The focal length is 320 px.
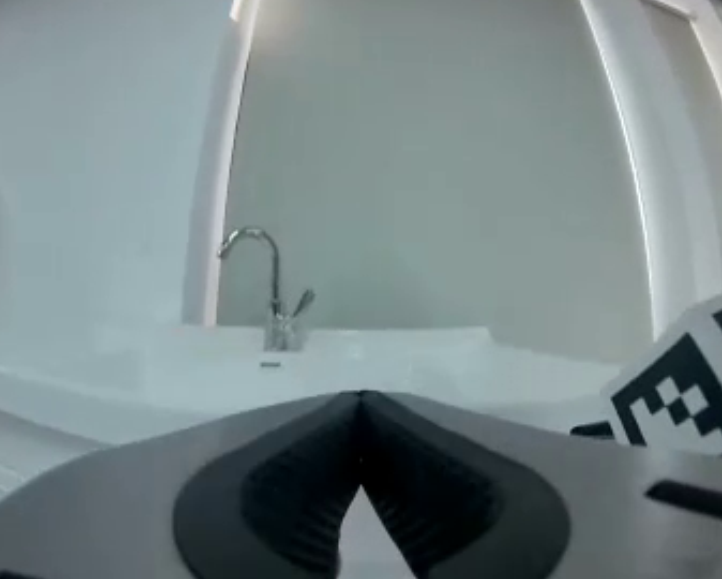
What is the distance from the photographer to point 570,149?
3.320ft

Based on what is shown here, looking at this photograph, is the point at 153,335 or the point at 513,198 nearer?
the point at 153,335

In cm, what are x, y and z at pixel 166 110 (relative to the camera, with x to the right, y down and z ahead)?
(-59.1, -52.0, 78.6)

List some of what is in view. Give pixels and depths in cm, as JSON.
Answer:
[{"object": "faucet", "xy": [279, 331], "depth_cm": 73.0}]

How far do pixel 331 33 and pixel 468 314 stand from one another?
114.5 cm

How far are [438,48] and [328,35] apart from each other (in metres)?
0.429

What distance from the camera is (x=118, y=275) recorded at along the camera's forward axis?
762 mm

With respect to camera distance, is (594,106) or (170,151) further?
(594,106)

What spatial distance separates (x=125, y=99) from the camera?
2.572 ft

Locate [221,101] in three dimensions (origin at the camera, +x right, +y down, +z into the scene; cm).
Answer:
(-44.5, -58.2, 86.3)

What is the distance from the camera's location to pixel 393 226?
3.216ft

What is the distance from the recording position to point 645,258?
3.319 feet

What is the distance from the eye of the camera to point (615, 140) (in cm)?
102.3

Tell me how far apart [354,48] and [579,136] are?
93.5 cm

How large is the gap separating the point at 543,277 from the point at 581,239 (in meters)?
0.220

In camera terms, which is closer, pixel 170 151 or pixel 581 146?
pixel 170 151

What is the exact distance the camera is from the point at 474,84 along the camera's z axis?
1006 millimetres

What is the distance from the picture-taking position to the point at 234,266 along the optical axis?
954mm
